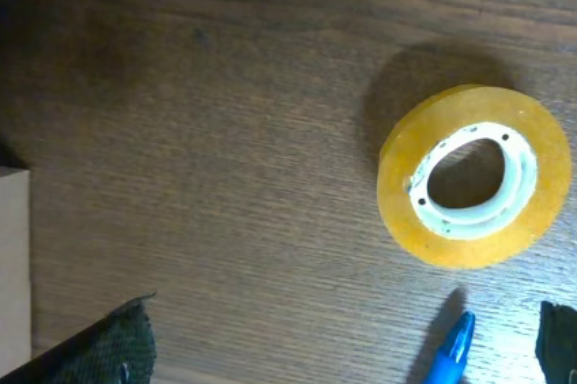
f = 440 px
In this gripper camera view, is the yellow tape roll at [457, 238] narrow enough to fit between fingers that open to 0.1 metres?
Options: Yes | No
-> Yes
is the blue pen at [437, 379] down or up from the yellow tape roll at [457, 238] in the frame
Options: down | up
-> down
